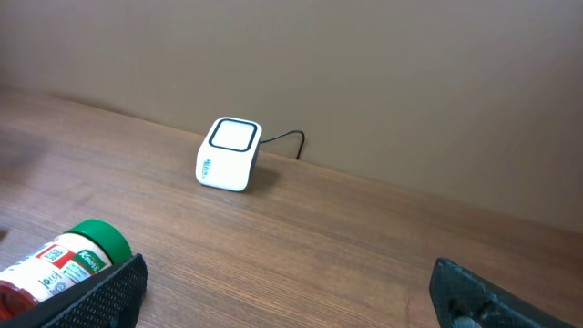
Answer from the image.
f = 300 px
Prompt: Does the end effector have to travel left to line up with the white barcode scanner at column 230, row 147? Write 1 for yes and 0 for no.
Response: 1

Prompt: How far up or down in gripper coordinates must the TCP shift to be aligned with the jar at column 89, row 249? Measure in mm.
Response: 103 millimeters down

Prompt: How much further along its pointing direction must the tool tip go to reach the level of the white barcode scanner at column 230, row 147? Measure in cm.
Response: 39.0 centimeters

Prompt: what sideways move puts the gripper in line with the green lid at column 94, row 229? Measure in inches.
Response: 7.2 inches to the left

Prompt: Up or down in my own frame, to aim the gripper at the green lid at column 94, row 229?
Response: down

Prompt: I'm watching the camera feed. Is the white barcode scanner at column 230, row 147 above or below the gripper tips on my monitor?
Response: above

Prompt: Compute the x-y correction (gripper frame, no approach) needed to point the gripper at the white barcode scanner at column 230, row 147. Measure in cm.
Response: 10.1 centimeters to the left and 11.0 centimeters down

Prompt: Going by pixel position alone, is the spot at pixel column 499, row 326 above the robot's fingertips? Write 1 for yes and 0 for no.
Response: 0

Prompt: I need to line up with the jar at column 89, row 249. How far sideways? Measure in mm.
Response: 175 millimeters to the left

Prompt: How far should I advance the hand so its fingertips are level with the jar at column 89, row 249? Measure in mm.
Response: 128 millimeters

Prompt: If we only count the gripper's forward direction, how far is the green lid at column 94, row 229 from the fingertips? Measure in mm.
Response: 150 millimeters

